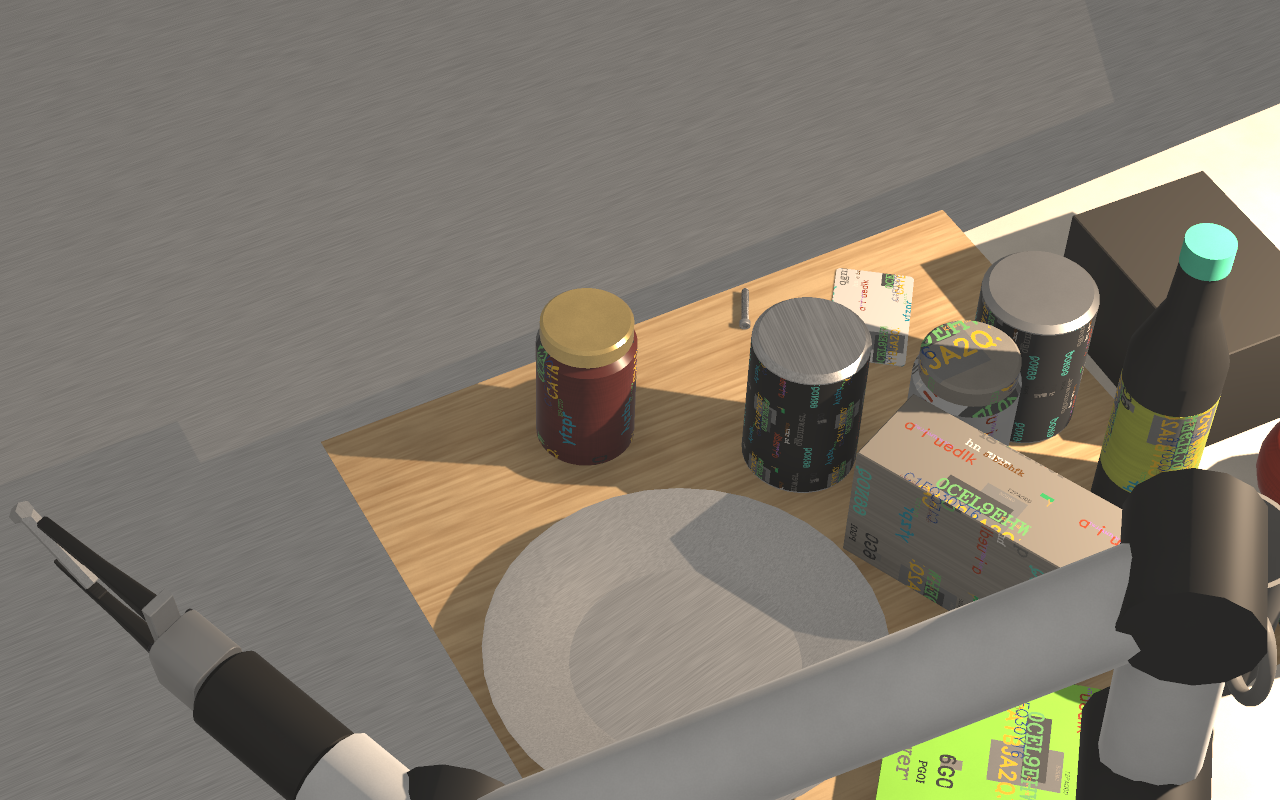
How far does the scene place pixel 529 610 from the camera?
1426 millimetres

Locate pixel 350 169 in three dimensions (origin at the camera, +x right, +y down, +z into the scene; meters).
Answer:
(-0.342, -0.272, 2.802)

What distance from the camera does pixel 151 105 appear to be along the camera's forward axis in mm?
2869

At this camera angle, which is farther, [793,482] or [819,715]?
[793,482]

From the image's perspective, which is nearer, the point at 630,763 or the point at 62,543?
the point at 630,763

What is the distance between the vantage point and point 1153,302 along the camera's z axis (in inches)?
59.38

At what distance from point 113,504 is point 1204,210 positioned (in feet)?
4.242

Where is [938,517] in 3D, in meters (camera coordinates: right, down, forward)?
(0.176, 0.069, 1.402)

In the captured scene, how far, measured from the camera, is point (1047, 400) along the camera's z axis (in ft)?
4.960

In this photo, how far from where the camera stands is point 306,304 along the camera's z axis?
8.696 feet

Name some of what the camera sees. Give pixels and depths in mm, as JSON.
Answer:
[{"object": "can", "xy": [1042, 333], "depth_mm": 1465}, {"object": "card", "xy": [879, 309], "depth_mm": 1624}]

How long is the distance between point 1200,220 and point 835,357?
292 millimetres

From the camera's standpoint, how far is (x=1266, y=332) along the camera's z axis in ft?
4.899

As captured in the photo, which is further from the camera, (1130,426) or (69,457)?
(69,457)

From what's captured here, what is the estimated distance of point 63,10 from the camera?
298.6cm

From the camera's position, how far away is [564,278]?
8.823 feet

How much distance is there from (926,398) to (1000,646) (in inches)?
17.48

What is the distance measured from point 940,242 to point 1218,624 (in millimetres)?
707
